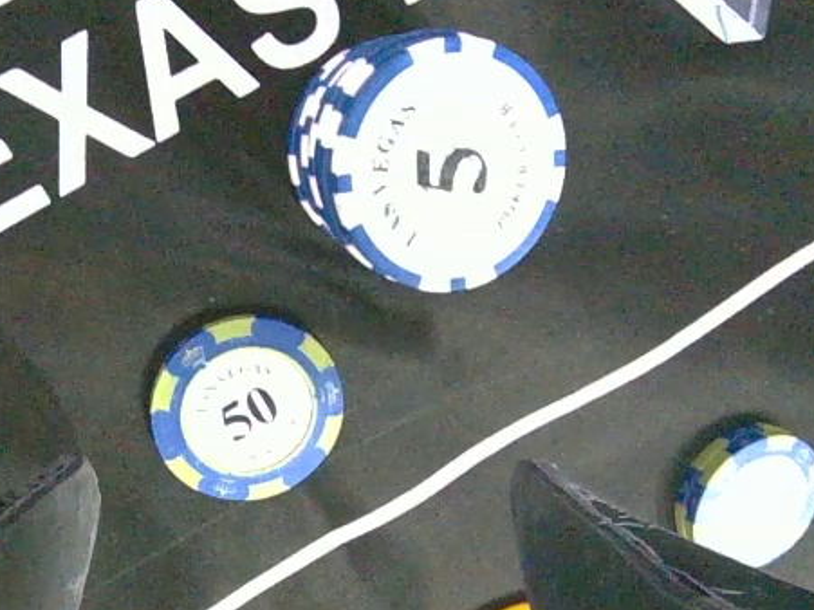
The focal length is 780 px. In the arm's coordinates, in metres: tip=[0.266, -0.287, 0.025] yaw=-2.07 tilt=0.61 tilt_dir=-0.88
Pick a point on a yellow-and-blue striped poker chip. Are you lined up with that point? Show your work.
Yellow-and-blue striped poker chip: pixel (248, 399)
Spot straight below the gripper: (278, 444)
Offset right in the image ≈ -0.006 m
Offset up in the image ≈ 0.011 m
Image right, in the arm's axes = (cos(yaw), sin(yaw)) = (cos(-2.07), sin(-2.07)) = (-0.479, -0.878)
Image up, in the arm's axes = (-sin(yaw), cos(yaw)) = (0.878, -0.479)
Move = offset right * image right + offset up * image up = -0.006 * (-0.479, -0.878) + 0.011 * (0.878, -0.479) = (0.013, 0.000) m
Goal = tip + move = (0.266, -0.287) + (0.013, 0.000) = (0.279, -0.287) m
Length of the move = sqrt(0.013^2 + 0.000^2) = 0.013 m
Lined up (within 0.02 m)? 0.013 < 0.02, so yes
